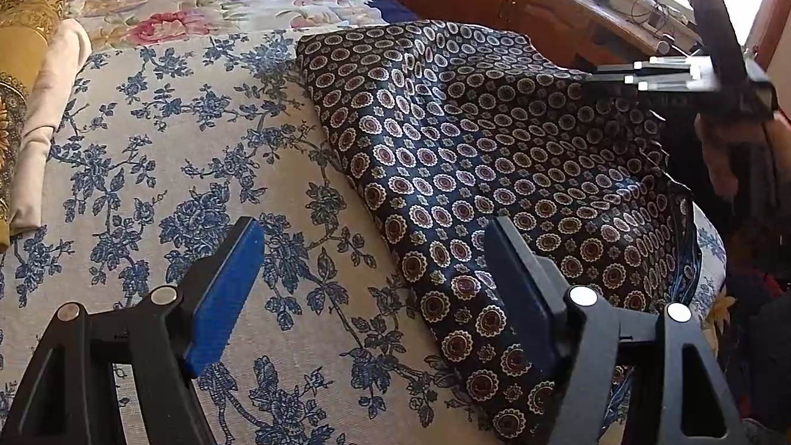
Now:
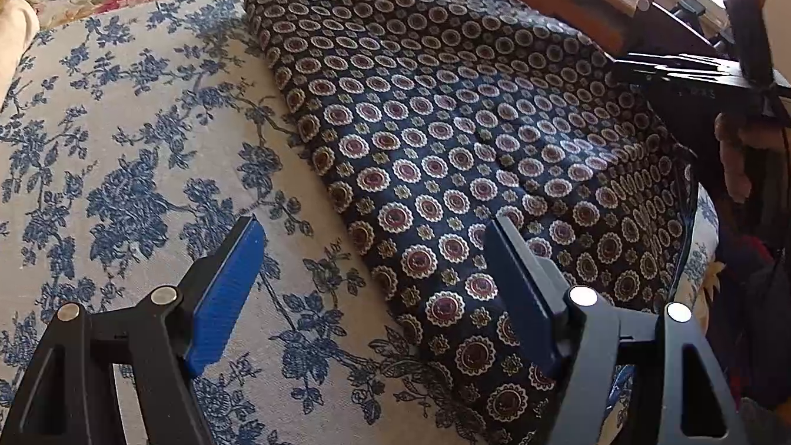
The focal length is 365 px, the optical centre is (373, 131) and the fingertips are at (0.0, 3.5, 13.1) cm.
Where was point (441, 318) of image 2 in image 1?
[489, 330]
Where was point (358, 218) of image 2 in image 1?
[412, 249]
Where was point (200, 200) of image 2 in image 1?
[273, 233]
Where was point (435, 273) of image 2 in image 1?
[478, 295]
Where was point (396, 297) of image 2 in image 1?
[449, 317]
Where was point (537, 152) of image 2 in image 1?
[550, 195]
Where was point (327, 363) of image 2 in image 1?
[389, 375]
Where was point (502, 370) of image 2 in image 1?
[536, 379]
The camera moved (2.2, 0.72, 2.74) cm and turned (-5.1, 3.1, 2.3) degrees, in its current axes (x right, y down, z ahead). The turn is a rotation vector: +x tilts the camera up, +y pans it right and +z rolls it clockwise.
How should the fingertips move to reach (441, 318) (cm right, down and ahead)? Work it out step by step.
Same point in image 1: (489, 330)
Lens distortion: too large to triangulate
Estimated depth ≈ 12.8 cm
Right of the camera ≈ 2.7 cm
Down from the camera ≈ 7.3 cm
From the fingertips = (right, down, depth) - fingertips = (2.7, 7.3, 12.8) - (0.0, 3.5, 13.1) = (2.7, 3.8, -0.3) cm
Would closing now pinch that exact spot? no
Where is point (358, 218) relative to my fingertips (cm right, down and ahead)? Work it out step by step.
Same point in image 1: (412, 249)
Lens distortion: too large to triangulate
Estimated depth ≈ 16.3 cm
Right of the camera = (x - centre x) * depth / focal length = (358 - 373) * 16.3 / 365 = -0.7 cm
Down from the camera = (y - centre y) * depth / focal length = (218 - 131) * 16.3 / 365 = 3.9 cm
From the fingertips = (right, down, depth) - fingertips = (-0.7, 3.9, 16.3) - (0.0, 3.5, 13.1) = (-0.7, 0.4, 3.2) cm
Would closing now pinch that exact spot? no
